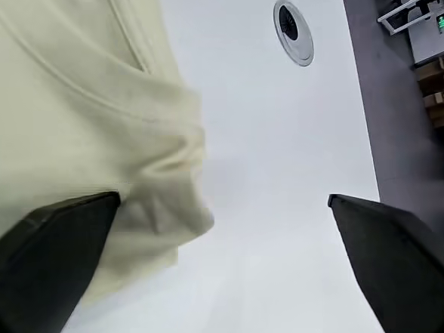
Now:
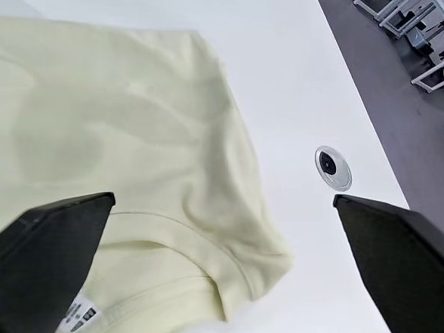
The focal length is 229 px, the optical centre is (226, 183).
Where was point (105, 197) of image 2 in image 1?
on the gripper
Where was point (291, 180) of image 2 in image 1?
[236, 23]
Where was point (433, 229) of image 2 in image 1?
on the gripper
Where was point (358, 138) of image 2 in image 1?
[327, 12]
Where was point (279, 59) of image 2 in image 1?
out of view
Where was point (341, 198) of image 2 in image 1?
on the gripper
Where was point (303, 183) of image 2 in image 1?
[253, 36]
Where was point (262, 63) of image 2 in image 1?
out of view
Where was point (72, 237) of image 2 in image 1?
on the gripper
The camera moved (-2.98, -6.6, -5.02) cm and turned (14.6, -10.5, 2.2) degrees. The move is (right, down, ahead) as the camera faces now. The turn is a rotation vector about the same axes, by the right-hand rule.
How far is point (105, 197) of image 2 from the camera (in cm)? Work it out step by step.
Match in image 1: it moves with the camera, so can't triangulate
Depth by eye ≈ 9.3 cm
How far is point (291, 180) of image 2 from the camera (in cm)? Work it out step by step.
Match in image 1: (236, 23)
Lens distortion: small
With the camera's turn undone = (236, 23) rotated by (-14.6, 10.5, -2.2) degrees = (270, 95)
Parallax in y = 95 − 180 = -85 px
Pixels from centre = 95 − 183 = -88 px
Depth = (focal length × move down − pixels from centre × move ahead) / parallax = (229 × (-6.6) − (-88) × (-5.02)) / (-85) = (-1511.4 − 441.76) / (-85) = -1953.16 / (-85) = 23.0 cm
